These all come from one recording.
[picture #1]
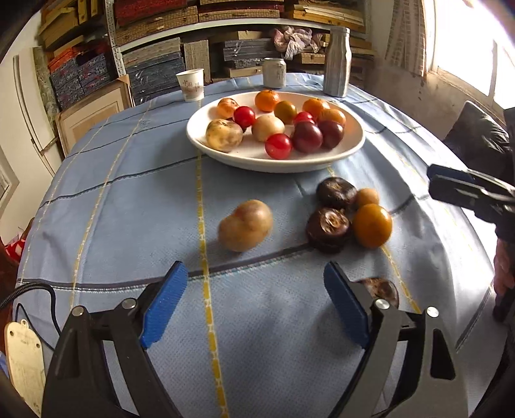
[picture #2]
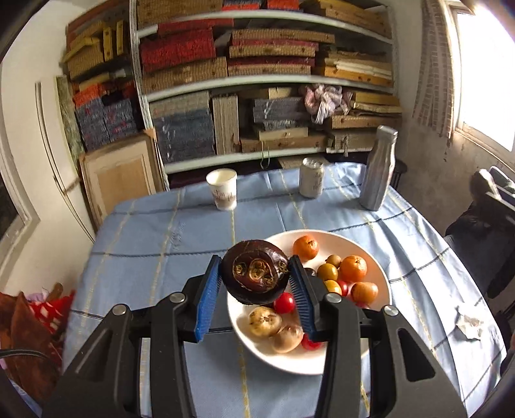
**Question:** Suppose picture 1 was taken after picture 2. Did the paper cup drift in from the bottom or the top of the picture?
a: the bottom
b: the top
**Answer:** a

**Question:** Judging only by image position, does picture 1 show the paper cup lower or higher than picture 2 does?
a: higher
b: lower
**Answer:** a

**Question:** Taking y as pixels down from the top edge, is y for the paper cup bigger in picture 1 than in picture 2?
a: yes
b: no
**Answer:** b

